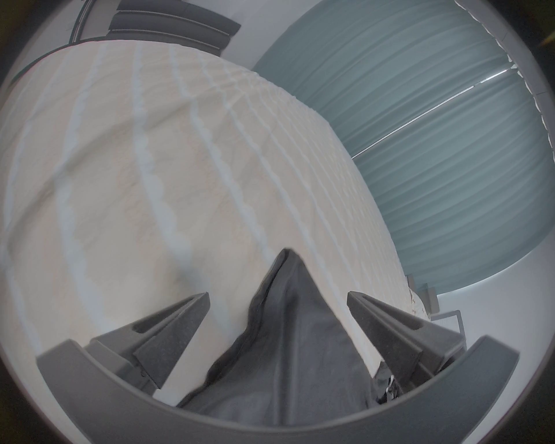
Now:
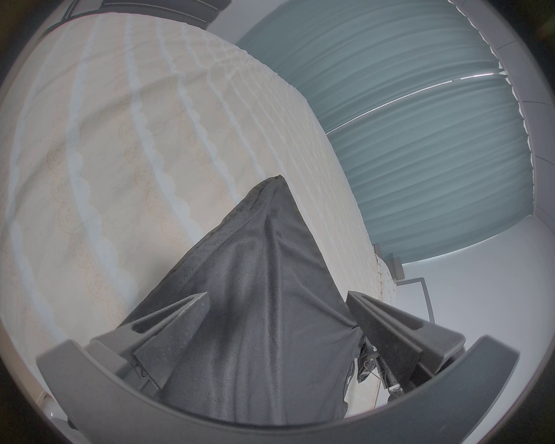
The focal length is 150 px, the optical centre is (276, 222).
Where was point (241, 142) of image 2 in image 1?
[241, 217]
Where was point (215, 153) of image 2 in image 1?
[191, 258]
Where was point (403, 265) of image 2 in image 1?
[438, 296]
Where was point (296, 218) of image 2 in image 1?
[325, 317]
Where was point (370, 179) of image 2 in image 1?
[402, 205]
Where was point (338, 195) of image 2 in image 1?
[373, 238]
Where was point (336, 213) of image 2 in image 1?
[373, 266]
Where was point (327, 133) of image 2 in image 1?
[354, 156]
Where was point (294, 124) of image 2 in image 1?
[321, 156]
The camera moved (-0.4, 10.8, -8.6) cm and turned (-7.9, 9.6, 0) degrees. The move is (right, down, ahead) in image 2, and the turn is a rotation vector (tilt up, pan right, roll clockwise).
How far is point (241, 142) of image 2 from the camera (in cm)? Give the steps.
Match in image 1: (241, 217)
Lens distortion: too large to triangulate
Estimated depth: about 23.3 cm
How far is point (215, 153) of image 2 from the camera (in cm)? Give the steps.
Match in image 1: (191, 258)
Lens distortion: too large to triangulate
Estimated depth: about 18.5 cm
